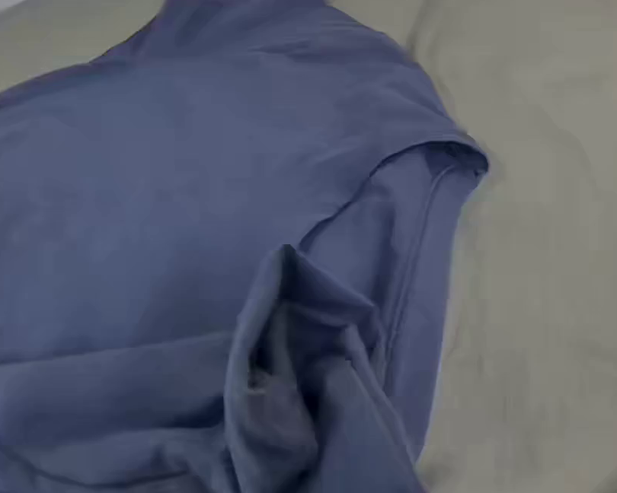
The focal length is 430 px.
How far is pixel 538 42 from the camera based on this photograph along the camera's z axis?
0.310 meters

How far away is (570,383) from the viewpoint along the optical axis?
0.425 feet

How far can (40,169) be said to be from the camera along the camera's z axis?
261 millimetres

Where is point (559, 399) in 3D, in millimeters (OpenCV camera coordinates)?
(88, 50, 127)

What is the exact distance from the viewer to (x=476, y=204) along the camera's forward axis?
0.186m

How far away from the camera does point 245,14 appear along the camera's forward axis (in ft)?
1.131

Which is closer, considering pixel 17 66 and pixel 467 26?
pixel 467 26

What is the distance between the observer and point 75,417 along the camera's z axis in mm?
148

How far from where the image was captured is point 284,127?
24.3 centimetres

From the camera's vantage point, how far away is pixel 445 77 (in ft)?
0.862

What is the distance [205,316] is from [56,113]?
24.8cm

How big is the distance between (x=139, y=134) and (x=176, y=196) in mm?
75

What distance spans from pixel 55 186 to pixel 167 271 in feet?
0.403

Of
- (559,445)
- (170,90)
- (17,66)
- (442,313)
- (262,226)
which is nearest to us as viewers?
(559,445)

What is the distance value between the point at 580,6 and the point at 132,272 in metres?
0.532

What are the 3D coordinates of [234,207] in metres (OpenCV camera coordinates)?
(-0.035, -0.019, 0.207)

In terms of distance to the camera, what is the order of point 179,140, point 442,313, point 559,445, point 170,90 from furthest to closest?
1. point 170,90
2. point 179,140
3. point 442,313
4. point 559,445

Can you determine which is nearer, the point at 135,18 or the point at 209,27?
the point at 209,27

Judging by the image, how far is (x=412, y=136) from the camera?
0.217 meters

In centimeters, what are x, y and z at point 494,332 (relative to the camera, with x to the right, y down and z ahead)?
(6.8, 2.9, 14.5)

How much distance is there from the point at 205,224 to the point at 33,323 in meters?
0.098

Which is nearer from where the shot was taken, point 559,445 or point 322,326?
point 559,445

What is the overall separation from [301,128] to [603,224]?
0.540ft
